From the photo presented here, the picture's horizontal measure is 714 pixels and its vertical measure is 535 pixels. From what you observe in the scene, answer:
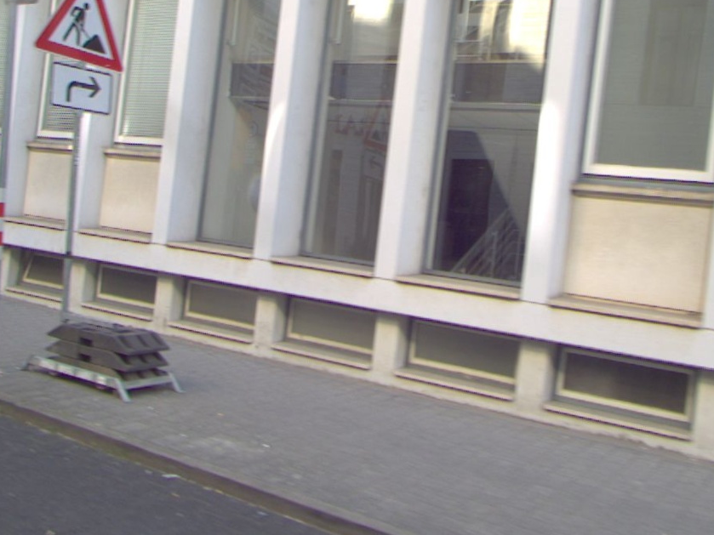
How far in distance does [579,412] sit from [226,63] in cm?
494

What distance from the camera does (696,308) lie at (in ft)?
19.5

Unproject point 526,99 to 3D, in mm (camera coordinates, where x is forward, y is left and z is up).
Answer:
(7016, -1424, 1362)

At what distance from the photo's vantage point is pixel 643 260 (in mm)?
6145

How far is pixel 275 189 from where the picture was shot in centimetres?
762

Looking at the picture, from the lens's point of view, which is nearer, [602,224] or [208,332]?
[602,224]

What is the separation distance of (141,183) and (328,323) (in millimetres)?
2666

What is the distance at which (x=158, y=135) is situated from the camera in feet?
29.1

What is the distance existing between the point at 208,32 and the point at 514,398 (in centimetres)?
464

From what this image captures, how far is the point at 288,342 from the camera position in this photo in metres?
7.81

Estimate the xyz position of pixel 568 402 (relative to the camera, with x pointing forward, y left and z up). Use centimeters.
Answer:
(643, -161, -99)

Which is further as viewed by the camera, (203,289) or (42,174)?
(42,174)

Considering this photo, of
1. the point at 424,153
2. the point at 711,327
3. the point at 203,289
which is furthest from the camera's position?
the point at 203,289

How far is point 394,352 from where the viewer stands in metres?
7.11

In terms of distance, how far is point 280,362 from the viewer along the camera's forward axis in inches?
302

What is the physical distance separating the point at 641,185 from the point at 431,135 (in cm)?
181

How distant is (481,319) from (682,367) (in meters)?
1.49

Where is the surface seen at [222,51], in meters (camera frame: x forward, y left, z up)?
(8.54, 1.37, 2.13)

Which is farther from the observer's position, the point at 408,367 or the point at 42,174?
the point at 42,174

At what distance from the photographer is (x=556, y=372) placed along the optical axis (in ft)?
21.3

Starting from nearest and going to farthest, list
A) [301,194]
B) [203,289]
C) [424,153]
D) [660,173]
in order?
[660,173] → [424,153] → [301,194] → [203,289]

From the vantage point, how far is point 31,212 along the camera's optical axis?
976 cm

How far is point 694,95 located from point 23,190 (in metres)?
7.40
